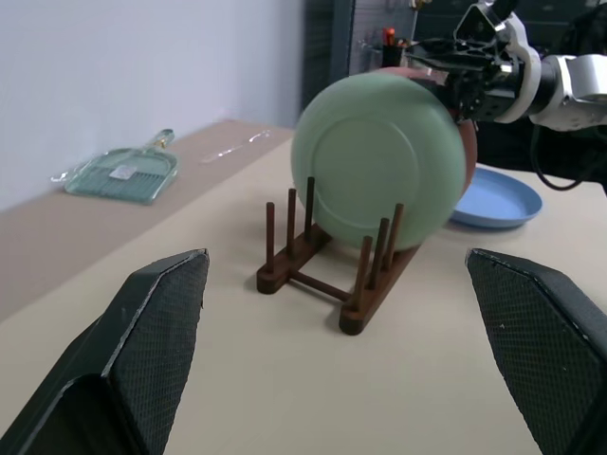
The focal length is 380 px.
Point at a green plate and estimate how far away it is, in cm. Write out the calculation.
Location: (377, 142)
Endpoints: (291, 153), (465, 167)
Apparent size = sqrt((465 - 291)^2 + (167 - 153)^2) = 175 px
True size: about 17.6 cm
Distance from the camera = focal length * true size / apparent size = 380 * 17.6 / 175 = 38.2 cm
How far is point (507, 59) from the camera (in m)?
0.329
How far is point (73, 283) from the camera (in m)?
0.375
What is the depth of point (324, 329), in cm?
34.1
